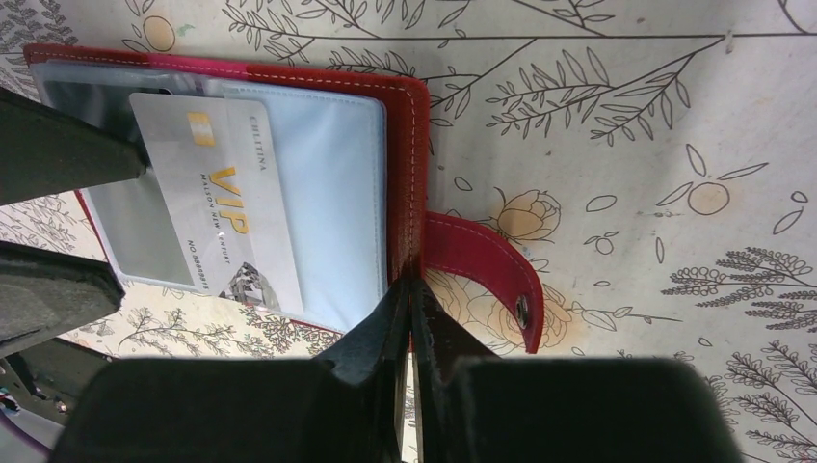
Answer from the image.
**Question:** The card holder at (440,241) sits on which side of the fingers, left or right?
[A] left [B] right
**Answer:** [B]

**Question:** Which side would I find the pale VIP card at (205,134) on relative to my fingers, left or right?
[A] left [B] right
**Answer:** [A]

**Question:** Along the direction of approach, how far does the pale VIP card at (205,134) lie ahead of the tips?
[A] 7.2 cm [B] 3.3 cm [C] 15.6 cm [D] 33.7 cm
**Answer:** [B]

